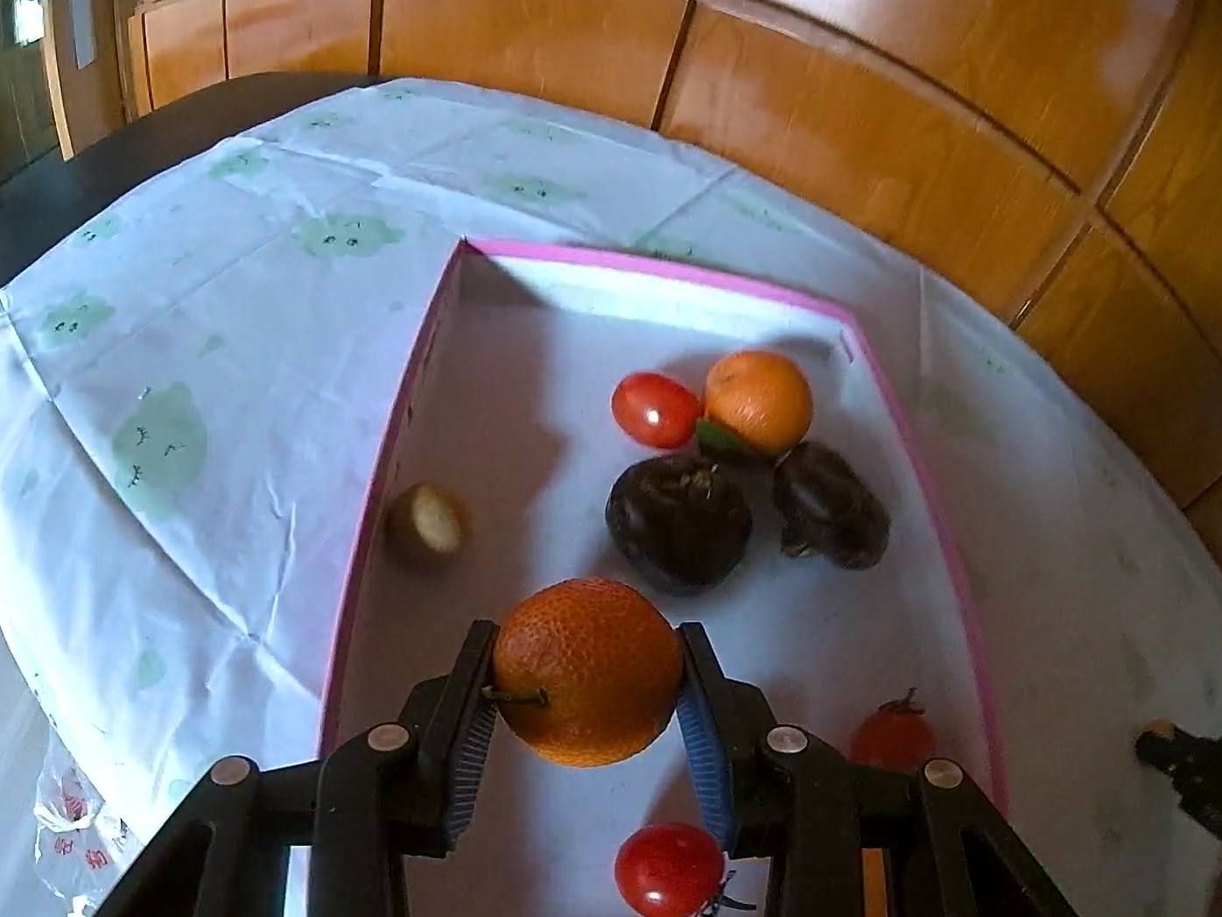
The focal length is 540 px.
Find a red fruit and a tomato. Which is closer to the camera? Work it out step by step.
Red fruit: pixel (892, 738), depth ≈ 12.3 cm
Tomato: pixel (654, 406), depth ≈ 17.6 cm
Compare the depths: 12.3 < 17.6
Closer to the camera: red fruit
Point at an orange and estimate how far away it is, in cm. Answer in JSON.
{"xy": [586, 643], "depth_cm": 9.7}
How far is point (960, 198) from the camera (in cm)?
32.8
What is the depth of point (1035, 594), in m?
0.198
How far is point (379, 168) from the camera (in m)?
0.292
